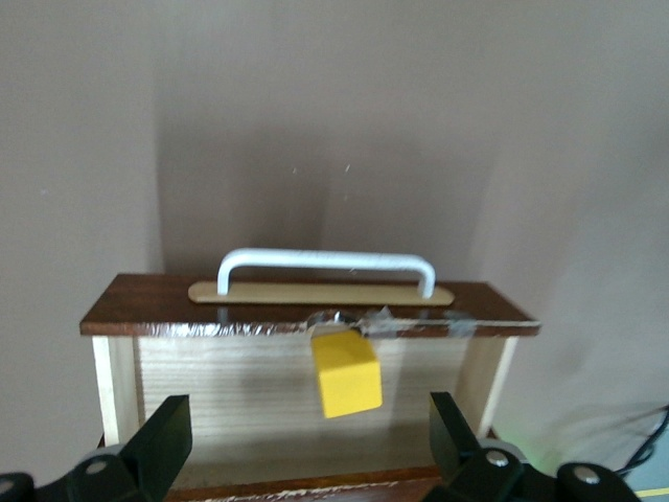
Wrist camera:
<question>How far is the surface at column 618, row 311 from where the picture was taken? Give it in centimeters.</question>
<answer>The surface at column 618, row 311 sits about 58.5 centimeters away.</answer>
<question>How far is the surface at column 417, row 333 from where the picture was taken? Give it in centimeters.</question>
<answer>The surface at column 417, row 333 sits about 28.9 centimeters away.</answer>
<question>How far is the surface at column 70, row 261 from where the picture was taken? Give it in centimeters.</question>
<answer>The surface at column 70, row 261 sits about 41.0 centimeters away.</answer>
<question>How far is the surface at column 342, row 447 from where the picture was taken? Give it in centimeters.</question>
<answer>The surface at column 342, row 447 sits about 41.4 centimeters away.</answer>
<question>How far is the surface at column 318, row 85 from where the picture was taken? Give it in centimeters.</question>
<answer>The surface at column 318, row 85 sits about 38.5 centimeters away.</answer>
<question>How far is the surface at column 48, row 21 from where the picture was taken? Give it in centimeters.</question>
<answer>The surface at column 48, row 21 sits about 32.7 centimeters away.</answer>
